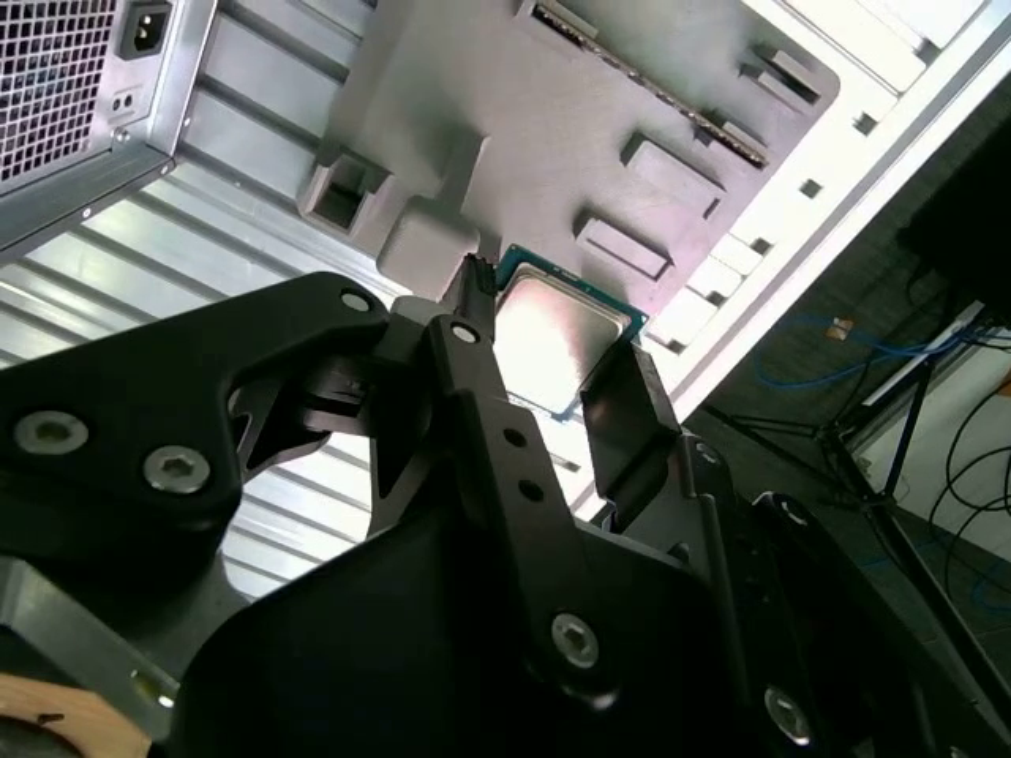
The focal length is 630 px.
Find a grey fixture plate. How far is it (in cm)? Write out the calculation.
Pixel: (444, 67)
Edges: (347, 83), (771, 174)
Size in pixels = sqrt((771 - 347)**2 + (174 - 83)**2) = 434 px
True size ~ 22.7 cm
Distance from the camera = focal length * true size / size in pixels = 630 * 22.7 / 434 = 33.0 cm
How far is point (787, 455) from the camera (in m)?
1.34
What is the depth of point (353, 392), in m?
0.11
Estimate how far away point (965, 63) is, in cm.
31.1
